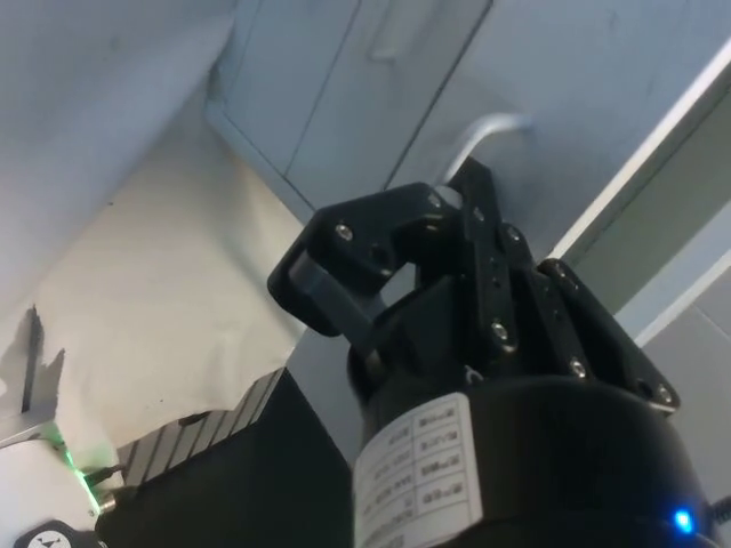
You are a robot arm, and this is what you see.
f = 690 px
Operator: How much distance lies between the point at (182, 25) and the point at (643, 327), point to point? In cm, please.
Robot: 34.3
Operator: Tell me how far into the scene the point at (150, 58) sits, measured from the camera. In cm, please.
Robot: 46.1
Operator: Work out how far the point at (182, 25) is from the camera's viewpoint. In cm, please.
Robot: 46.2
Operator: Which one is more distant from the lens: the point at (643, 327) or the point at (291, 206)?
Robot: point at (291, 206)
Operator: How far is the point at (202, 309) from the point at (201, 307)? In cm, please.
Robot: 0.5
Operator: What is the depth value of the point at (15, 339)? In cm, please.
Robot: 58.3
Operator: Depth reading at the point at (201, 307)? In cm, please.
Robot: 76.5
